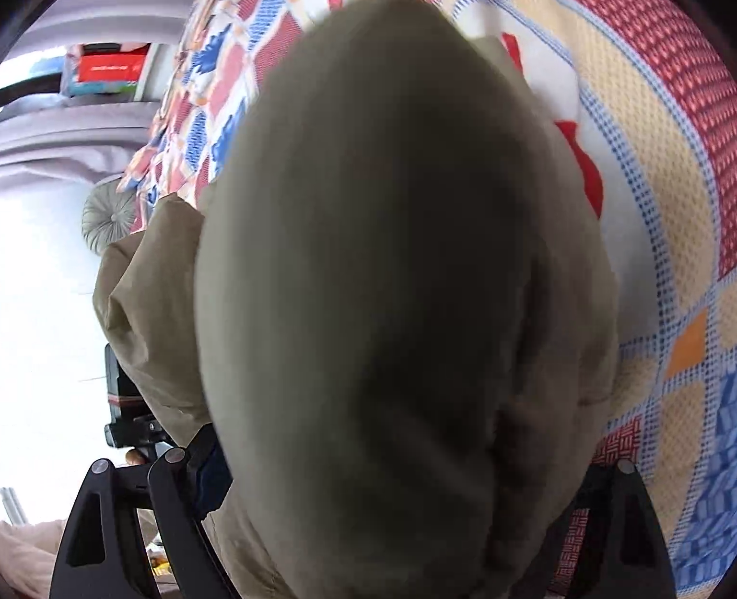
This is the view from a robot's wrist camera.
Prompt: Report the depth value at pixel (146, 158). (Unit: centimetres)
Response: 71.5

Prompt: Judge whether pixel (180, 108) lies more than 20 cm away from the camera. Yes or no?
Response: yes

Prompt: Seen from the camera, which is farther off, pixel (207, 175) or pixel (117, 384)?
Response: pixel (207, 175)

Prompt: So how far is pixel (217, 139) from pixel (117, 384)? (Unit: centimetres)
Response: 38.1

